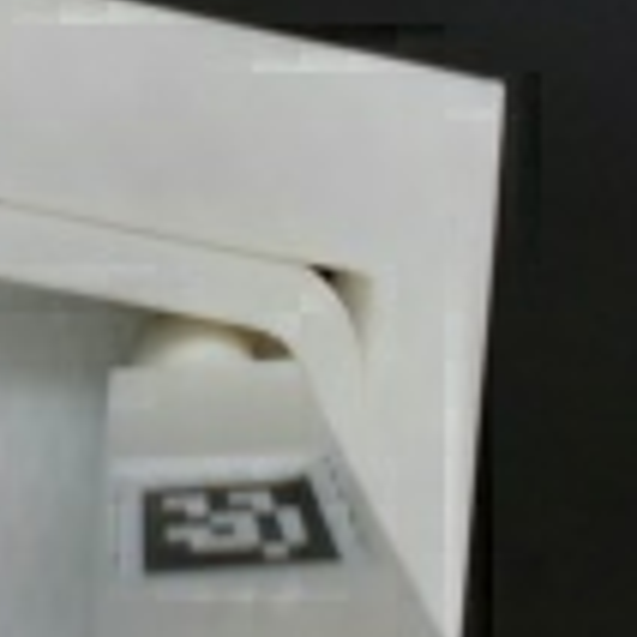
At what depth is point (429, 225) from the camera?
0.532 ft

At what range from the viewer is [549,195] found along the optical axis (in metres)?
0.197

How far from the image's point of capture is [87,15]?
5.79 inches

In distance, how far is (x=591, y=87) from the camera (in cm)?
19.7

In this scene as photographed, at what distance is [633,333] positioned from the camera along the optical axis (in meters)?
0.203

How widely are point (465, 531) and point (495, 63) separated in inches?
2.18

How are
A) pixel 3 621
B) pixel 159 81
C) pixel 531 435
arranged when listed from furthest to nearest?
pixel 531 435, pixel 3 621, pixel 159 81

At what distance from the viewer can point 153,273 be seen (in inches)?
6.03

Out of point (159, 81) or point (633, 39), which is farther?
point (633, 39)

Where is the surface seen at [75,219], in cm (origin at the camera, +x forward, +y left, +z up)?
(15.0, 3.9, 0.9)

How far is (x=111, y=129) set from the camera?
0.150m

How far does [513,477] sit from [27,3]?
4.40 inches

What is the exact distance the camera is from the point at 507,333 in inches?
7.77

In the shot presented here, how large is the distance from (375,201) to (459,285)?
0.055 ft

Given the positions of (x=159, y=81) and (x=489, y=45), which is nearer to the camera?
(x=159, y=81)

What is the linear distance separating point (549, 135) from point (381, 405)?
56mm

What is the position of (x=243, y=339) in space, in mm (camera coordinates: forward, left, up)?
(162, 13, -2)

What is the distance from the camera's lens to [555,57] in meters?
0.195

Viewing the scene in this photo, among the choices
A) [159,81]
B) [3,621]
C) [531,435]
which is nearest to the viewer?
[159,81]

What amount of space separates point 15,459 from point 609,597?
12.3 centimetres

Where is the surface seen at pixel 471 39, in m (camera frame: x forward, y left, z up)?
(0.191, -0.030, 0.031)

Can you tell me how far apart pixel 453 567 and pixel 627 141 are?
2.63 inches

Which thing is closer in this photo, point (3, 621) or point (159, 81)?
point (159, 81)
